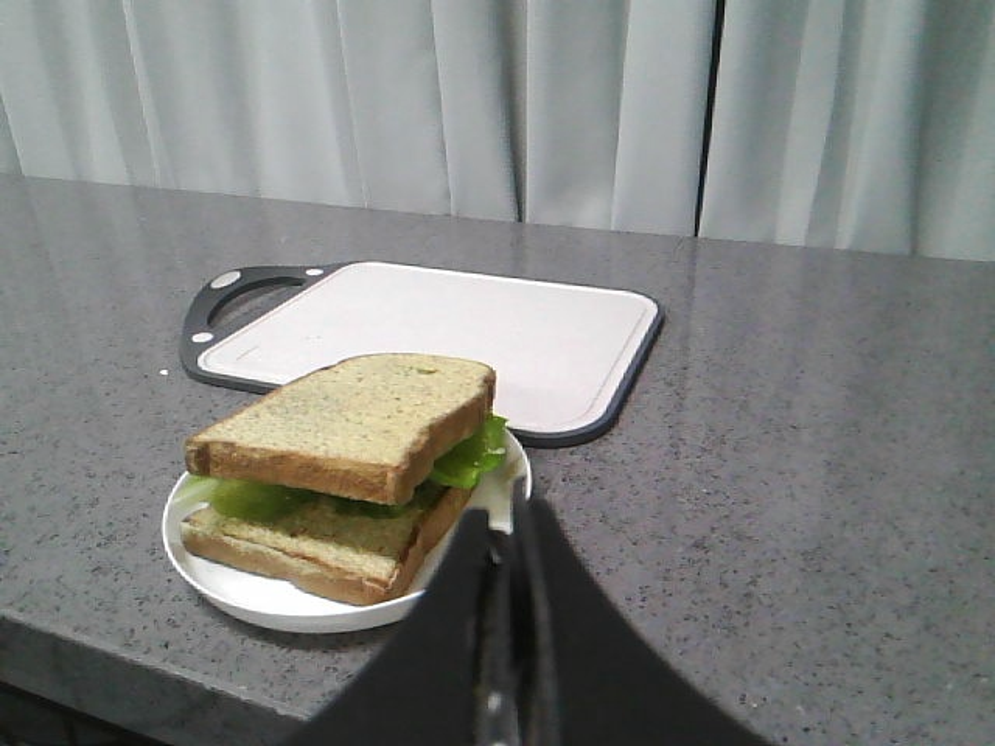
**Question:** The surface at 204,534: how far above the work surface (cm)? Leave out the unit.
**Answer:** 2.1

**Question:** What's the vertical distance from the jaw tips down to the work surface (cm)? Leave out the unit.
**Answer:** 17.6

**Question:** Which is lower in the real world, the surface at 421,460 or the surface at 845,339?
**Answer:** surface at 845,339

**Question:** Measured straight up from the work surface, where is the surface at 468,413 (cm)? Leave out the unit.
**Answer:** 6.2

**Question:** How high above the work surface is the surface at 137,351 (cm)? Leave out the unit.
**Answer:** 0.0

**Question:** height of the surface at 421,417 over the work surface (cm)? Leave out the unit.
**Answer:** 7.0

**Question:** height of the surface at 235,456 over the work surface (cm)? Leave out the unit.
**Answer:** 6.5

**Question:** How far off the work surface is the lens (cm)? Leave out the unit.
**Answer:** 25.7

